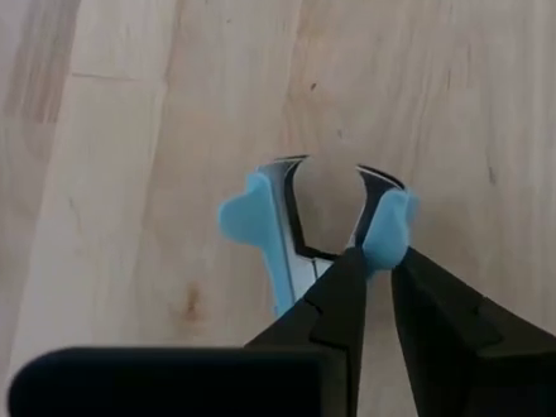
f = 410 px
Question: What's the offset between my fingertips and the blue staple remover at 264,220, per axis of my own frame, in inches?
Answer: 1.2 in to the left / 0.2 in up / 0.6 in forward

